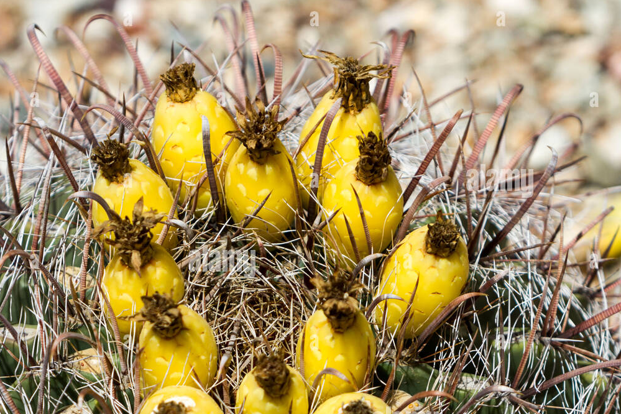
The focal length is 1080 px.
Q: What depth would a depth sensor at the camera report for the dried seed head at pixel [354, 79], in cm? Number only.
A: 33.4
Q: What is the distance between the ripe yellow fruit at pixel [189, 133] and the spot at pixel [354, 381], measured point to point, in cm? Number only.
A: 9.5
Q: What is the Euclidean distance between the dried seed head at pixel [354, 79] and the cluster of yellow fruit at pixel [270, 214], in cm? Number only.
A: 4.9
